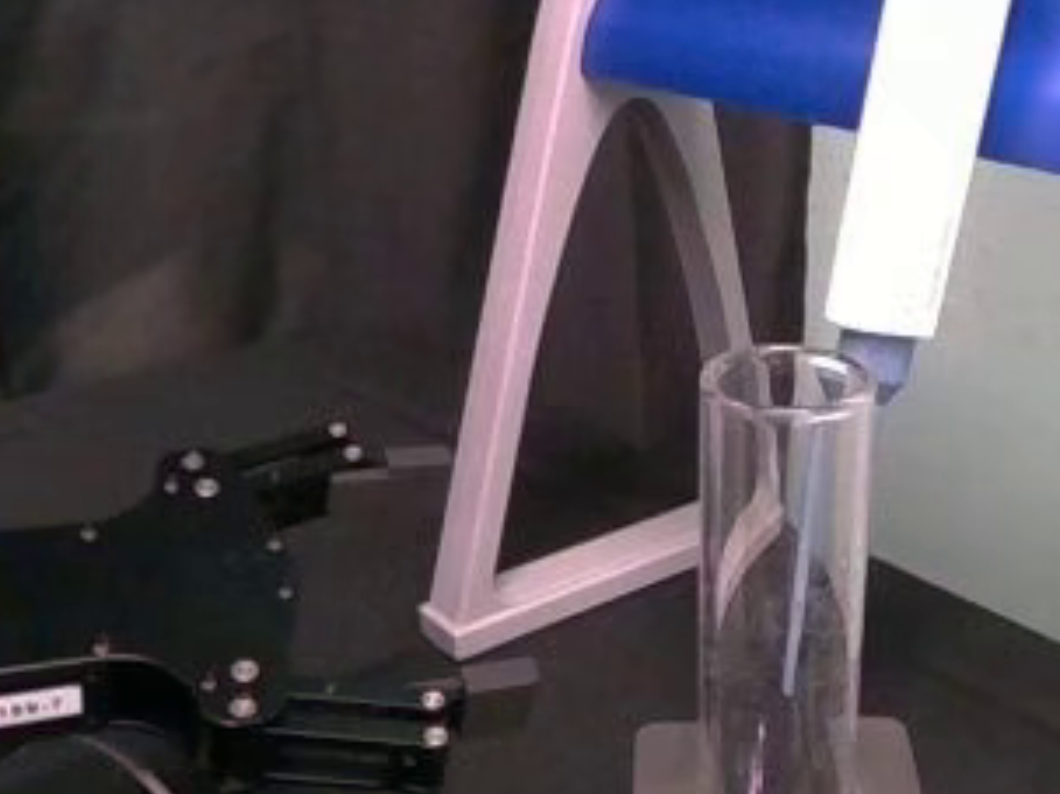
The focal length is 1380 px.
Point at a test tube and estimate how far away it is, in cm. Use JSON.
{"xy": [774, 585], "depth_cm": 13.4}
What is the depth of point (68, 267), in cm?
71.9
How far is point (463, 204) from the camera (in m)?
0.830
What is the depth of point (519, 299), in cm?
47.7
